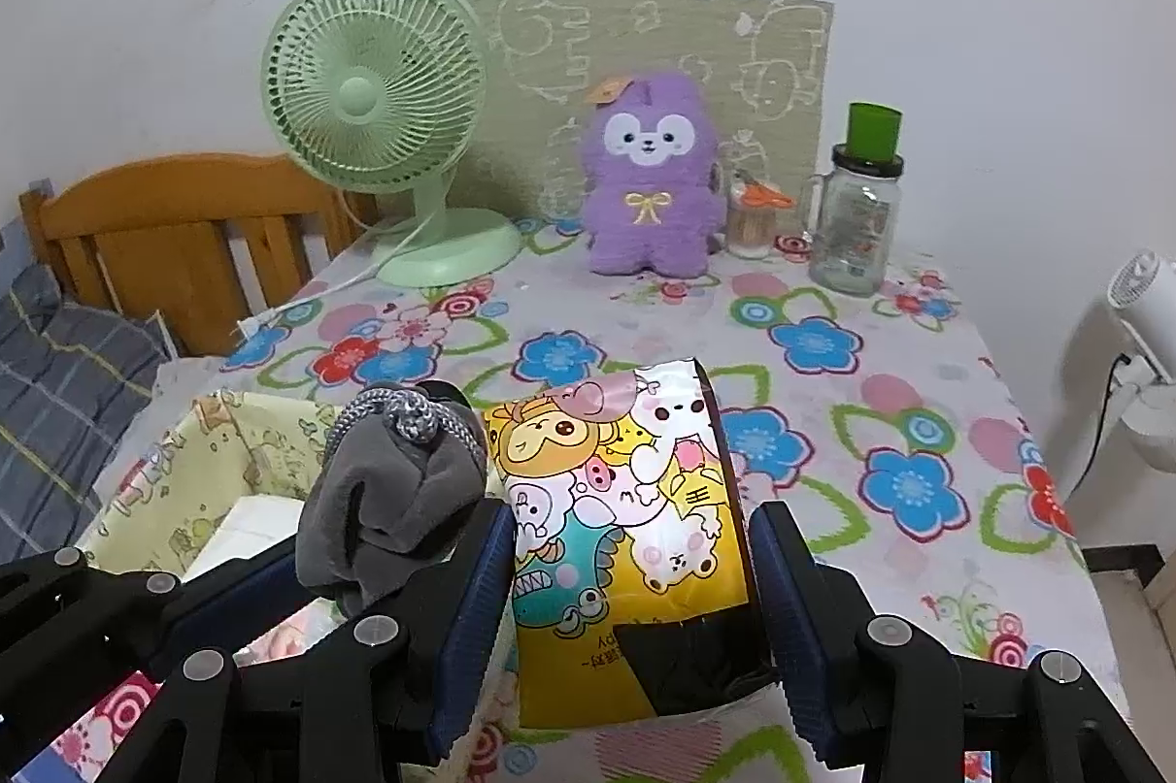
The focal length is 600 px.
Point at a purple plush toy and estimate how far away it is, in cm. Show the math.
Pixel: (651, 175)
Endpoints: (586, 174), (715, 176)
Span in pixels = √((715 − 586)² + (176 − 174)²) = 129 px
Actual span ≈ 13.3 cm
Distance from the camera = focal length × actual span ÷ span in pixels = 600 × 13.3 ÷ 129 = 61.9 cm
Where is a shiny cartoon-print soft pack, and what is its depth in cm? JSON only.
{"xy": [625, 506], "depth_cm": 11.4}
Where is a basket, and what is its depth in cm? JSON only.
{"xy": [179, 467], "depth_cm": 25.7}
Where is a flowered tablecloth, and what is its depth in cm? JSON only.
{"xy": [879, 438], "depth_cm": 41.1}
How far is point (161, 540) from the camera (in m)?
0.238
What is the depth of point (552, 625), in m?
0.101
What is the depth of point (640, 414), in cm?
12.7
